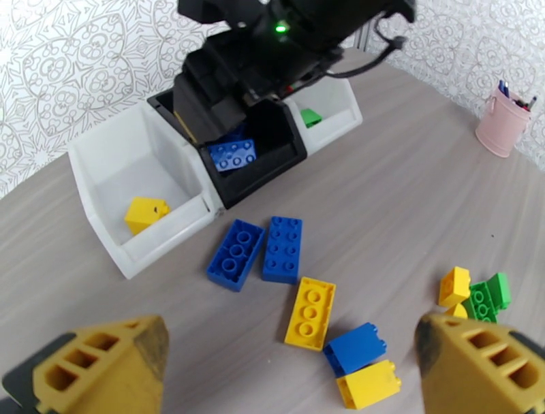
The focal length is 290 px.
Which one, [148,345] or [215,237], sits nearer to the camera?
[148,345]

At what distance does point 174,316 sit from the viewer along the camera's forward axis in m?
0.230

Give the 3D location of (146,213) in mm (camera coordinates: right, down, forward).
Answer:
(-137, 15, 260)

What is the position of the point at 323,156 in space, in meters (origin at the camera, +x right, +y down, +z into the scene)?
(0.054, -0.058, 0.384)

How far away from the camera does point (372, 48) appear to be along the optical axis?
713mm

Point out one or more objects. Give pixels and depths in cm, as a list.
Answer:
- white bin (103, 170): 31.7 cm
- blue brick (354, 346): 19.6 cm
- loose legos (282, 248): 26.5 cm
- flat yellow brick (310, 312): 23.7 cm

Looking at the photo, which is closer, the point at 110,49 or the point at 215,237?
the point at 215,237

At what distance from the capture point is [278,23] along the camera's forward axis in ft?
0.504

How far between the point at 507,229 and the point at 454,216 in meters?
0.109

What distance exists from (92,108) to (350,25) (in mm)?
440

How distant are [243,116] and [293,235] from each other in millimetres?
125

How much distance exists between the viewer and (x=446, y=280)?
0.828 ft

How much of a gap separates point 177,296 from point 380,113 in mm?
434

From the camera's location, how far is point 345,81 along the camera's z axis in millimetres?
370

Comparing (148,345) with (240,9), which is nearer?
(148,345)

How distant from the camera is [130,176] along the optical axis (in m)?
0.333

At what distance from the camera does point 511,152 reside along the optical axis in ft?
1.514

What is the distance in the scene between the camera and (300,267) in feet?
0.901
